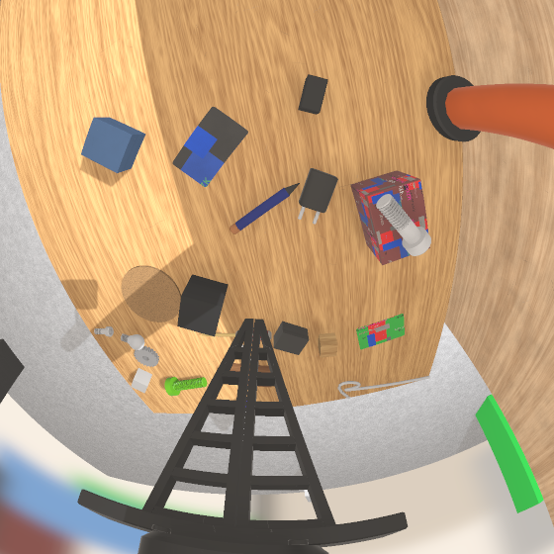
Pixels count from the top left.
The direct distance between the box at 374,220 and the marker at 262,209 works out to 12.9cm.
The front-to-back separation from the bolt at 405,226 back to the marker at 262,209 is 6.7cm.
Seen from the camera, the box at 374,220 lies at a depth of 26.1cm.
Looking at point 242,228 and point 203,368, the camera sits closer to point 242,228.
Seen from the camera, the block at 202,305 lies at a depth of 32.3cm.
